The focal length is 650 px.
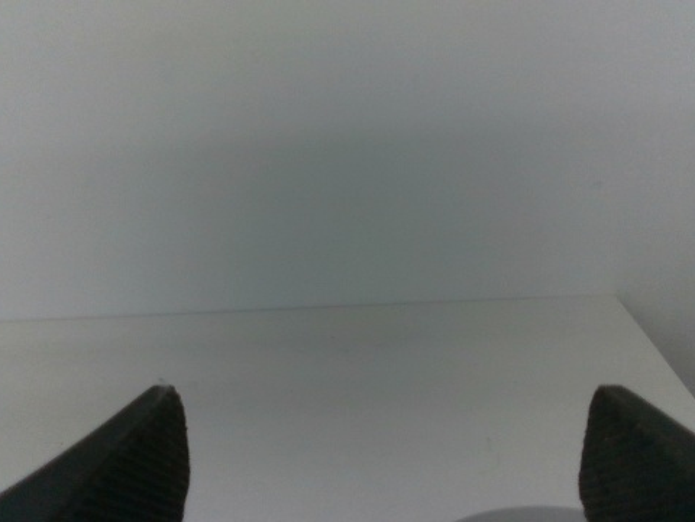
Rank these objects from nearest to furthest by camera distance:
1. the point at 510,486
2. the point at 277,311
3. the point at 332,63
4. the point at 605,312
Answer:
the point at 510,486 < the point at 332,63 < the point at 605,312 < the point at 277,311

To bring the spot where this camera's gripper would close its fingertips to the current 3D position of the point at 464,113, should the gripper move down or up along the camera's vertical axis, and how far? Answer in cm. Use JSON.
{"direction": "up", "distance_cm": 16.6}

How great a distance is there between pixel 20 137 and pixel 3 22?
0.101 metres

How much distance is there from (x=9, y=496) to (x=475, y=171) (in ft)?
1.871

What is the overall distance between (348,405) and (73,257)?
13.18 inches

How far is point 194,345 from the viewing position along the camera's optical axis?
0.609 metres

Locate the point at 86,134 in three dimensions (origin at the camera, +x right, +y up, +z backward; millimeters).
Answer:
(-244, 118, -610)

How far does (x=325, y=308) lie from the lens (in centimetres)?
66.8

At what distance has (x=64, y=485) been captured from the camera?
82 millimetres

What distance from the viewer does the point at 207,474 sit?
43.4 cm

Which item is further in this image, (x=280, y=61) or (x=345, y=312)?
(x=345, y=312)

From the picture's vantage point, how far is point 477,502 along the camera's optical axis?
39.6 centimetres

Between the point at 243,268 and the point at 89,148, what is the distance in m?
0.184

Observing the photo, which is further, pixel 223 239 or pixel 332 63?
pixel 223 239

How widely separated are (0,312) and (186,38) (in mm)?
347

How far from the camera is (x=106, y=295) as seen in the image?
0.670 metres

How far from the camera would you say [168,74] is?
0.589 meters

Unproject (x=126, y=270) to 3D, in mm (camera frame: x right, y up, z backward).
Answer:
(-223, -10, -659)

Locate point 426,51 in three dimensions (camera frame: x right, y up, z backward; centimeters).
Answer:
(6.9, 18.4, -57.9)

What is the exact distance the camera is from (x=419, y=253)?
0.644m

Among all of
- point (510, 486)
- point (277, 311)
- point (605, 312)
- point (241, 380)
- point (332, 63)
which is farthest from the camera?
point (277, 311)

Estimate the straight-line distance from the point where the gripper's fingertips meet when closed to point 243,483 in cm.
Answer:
33.3

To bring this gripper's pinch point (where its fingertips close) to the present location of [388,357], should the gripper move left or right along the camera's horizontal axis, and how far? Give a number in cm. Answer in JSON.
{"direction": "right", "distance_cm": 3.0}

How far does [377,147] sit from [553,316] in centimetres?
23.1

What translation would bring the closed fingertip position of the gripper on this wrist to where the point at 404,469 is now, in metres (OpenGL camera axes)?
(0.031, -0.103, -0.309)

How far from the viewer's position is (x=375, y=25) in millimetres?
572

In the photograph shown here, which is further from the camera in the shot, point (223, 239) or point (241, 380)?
point (223, 239)
